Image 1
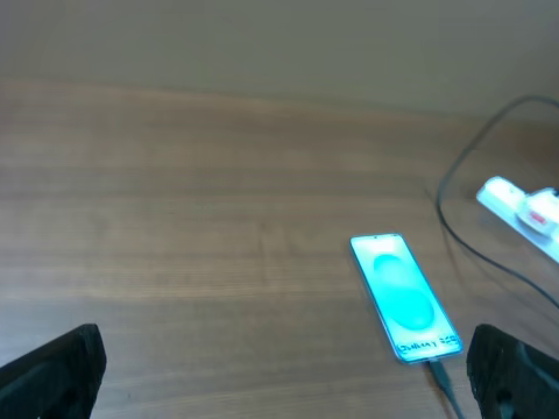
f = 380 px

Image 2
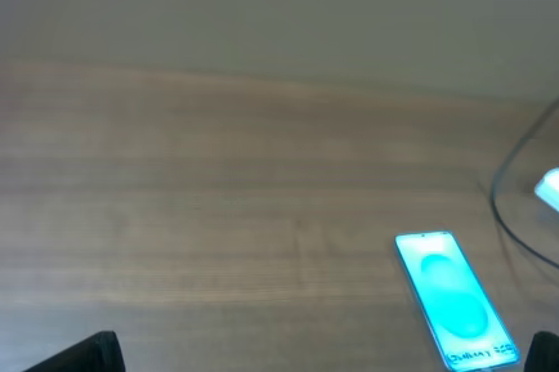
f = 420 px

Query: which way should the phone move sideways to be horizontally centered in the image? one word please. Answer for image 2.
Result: Left
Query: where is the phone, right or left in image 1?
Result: Right
